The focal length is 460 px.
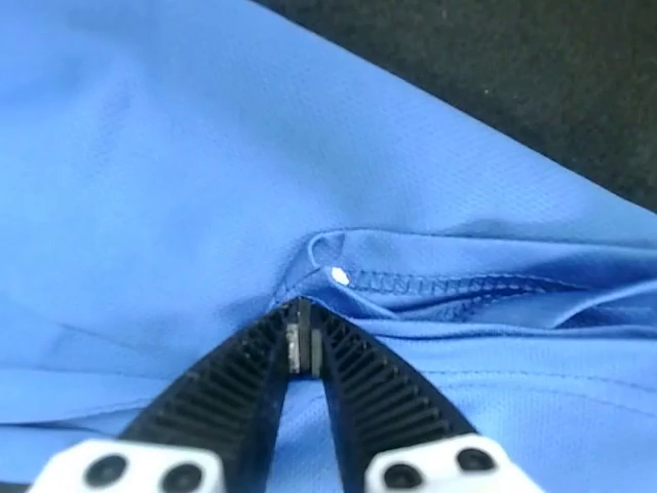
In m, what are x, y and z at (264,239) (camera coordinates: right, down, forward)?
(-0.016, 0.000, 0.125)

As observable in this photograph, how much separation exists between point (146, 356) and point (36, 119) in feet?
0.226

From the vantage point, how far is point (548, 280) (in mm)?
127

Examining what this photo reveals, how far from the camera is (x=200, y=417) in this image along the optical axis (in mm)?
87

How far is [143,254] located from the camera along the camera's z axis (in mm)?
128

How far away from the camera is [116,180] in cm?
12.4

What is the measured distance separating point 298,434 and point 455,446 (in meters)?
0.058

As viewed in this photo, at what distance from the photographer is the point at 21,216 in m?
0.124

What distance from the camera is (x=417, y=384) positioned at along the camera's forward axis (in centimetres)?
9.5

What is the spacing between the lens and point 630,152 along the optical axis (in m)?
0.122

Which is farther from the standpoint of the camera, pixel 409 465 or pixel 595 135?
pixel 595 135

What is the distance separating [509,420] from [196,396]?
0.290ft

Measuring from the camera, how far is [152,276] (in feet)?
0.420

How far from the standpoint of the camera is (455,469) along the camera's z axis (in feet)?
0.243

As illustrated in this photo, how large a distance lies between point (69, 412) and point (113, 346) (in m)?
0.021

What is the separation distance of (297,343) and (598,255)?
82 millimetres

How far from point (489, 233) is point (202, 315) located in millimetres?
81

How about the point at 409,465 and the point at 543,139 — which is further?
the point at 543,139

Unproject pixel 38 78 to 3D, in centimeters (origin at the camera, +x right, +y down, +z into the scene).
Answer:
(-7.2, -4.1, 11.8)

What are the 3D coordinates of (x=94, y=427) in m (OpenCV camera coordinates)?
(-0.064, 0.052, 0.130)

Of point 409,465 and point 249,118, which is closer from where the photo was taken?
point 409,465
